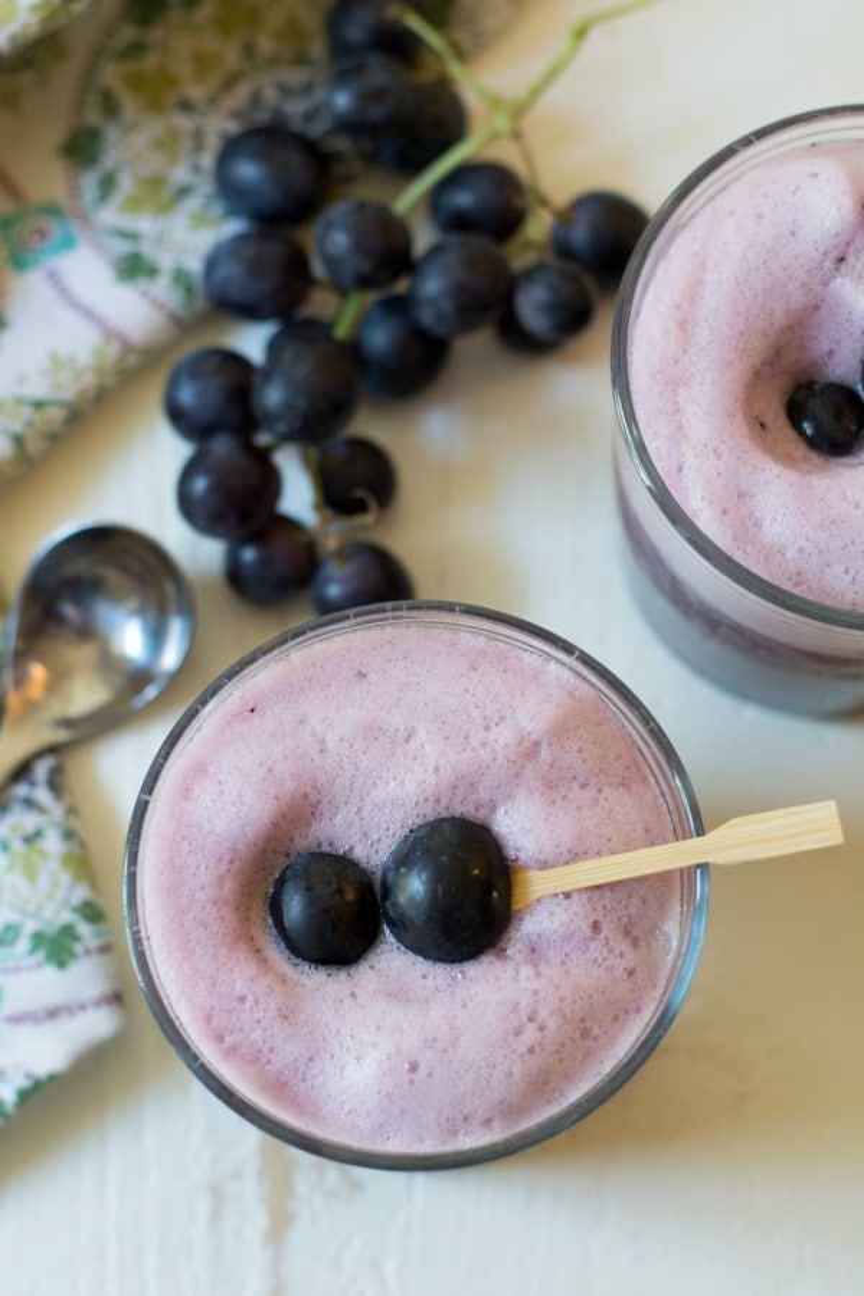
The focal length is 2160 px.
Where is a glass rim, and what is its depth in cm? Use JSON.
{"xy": [676, 971], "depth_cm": 31.3}
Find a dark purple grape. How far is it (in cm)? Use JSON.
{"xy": [447, 890], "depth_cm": 30.1}
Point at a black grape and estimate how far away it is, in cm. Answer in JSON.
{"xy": [271, 174], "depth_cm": 37.4}
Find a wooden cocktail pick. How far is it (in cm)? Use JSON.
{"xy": [694, 850], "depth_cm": 30.5}
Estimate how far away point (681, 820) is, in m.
0.317
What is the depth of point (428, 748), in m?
0.316
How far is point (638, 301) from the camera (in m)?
0.331
